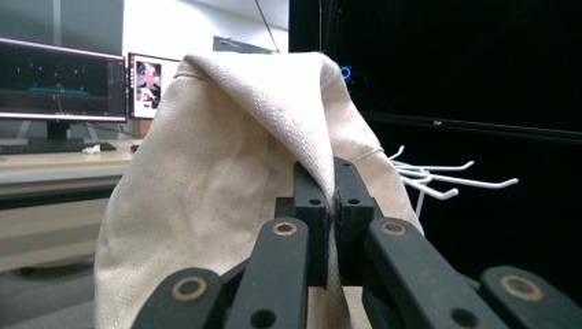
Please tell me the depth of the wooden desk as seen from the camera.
About 118.3cm.
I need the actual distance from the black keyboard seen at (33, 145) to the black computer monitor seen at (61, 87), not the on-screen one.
It's about 30.5cm.
